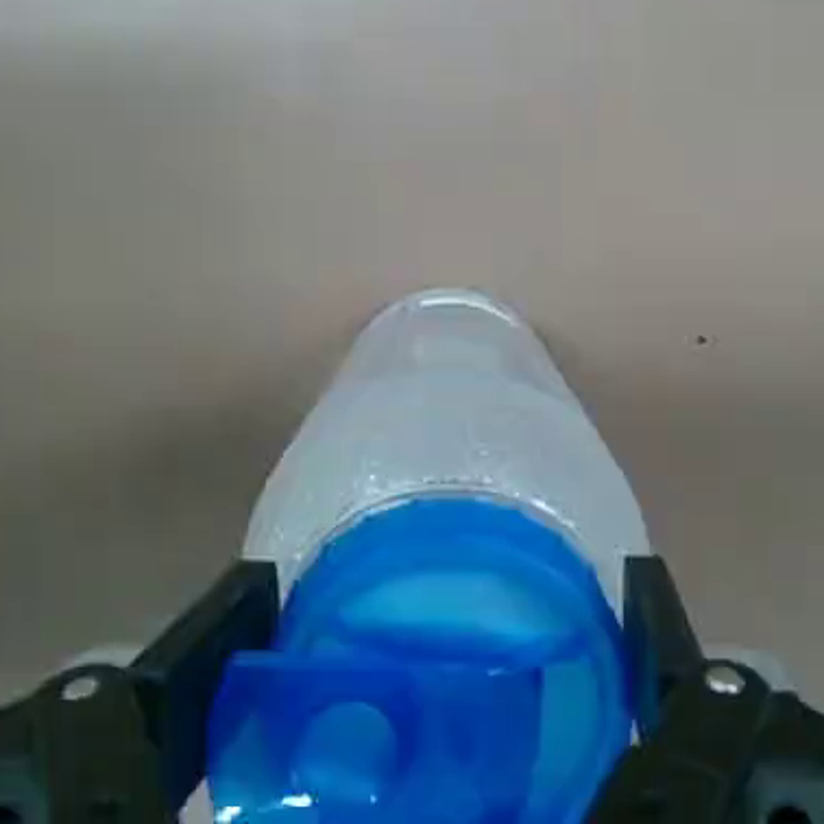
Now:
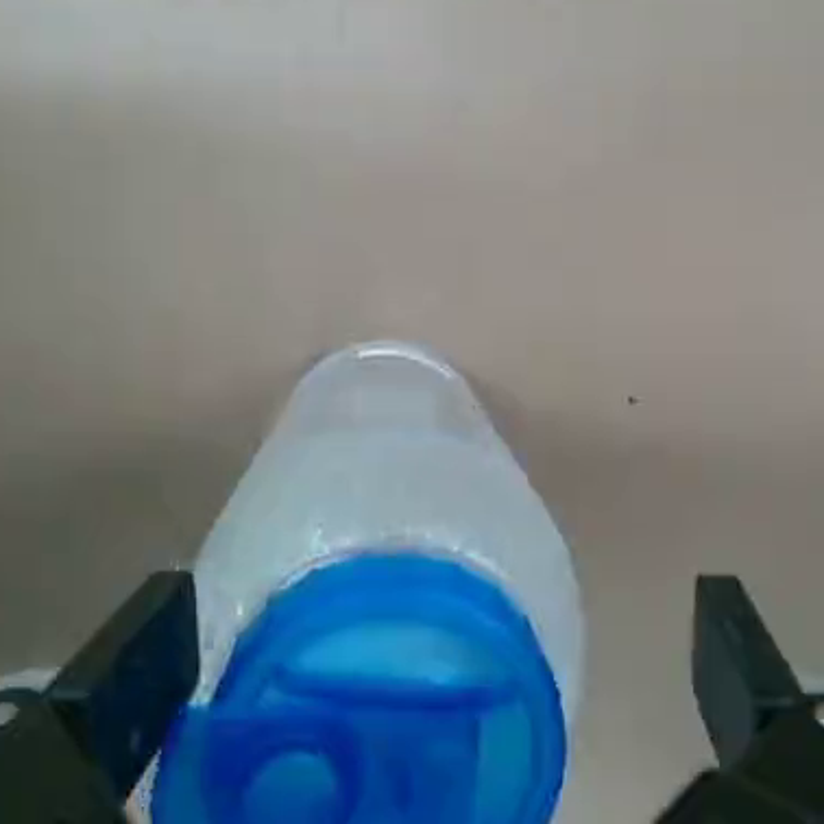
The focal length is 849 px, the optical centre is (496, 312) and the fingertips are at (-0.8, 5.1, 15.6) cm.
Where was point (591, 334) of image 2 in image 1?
[652, 277]
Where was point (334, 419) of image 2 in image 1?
[391, 363]
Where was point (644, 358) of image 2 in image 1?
[707, 299]
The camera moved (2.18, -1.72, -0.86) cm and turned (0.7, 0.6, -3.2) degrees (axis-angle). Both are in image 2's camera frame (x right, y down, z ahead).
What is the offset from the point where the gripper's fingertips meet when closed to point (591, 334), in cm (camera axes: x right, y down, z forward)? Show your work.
Match in image 1: (652, 277)
Lens distortion: small
With the camera's turn undone = (652, 277) rotated by (-0.7, -0.6, 3.2) degrees = (644, 296)
Parallax in x = 644 - 591 = 53 px
Pixels from centre = 644 - 496 = 148 px
Depth = (focal length * move right - pixels from centre * move ahead) / parallax = (849 * 2.18 - 148 * (-0.86)) / 53 = (1850.82 - (-127.28)) / 53 = 1978.1 / 53 = 37.3 cm
Right of the camera = (x - centre x) * depth / focal length = (591 - 496) * 37.3 / 849 = 4.2 cm
Down from the camera = (y - centre y) * depth / focal length = (334 - 312) * 37.3 / 849 = 1.0 cm
Offset = (right, down, depth) - fingertips = (4.2, 1.0, 37.3) - (-0.8, 5.1, 15.6) = (5.0, -4.1, 21.7) cm
Would closing now pinch that exact spot? no
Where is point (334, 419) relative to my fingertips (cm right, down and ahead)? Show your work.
Match in image 1: (391, 363)
Lens distortion: small
With the camera's turn undone = (391, 363) rotated by (-0.7, -0.6, 3.2) degrees = (379, 367)
Parallax in y = 367 - 419 = -52 px
Pixels from centre = 367 - 312 = 55 px
Depth = (focal length * move down - pixels from centre * move ahead) / parallax = (849 * (-1.72) - 55 * (-0.86)) / (-52) = (-1460.28 - (-47.3)) / (-52) = -1412.98 / (-52) = 27.2 cm
Right of the camera = (x - centre x) * depth / focal length = (334 - 496) * 27.2 / 849 = -5.2 cm
Down from the camera = (y - centre y) * depth / focal length = (419 - 312) * 27.2 / 849 = 3.4 cm
Offset = (right, down, depth) - fingertips = (-5.2, 3.4, 27.2) - (-0.8, 5.1, 15.6) = (-4.4, -1.7, 11.6) cm
Would closing now pinch that exact spot? no
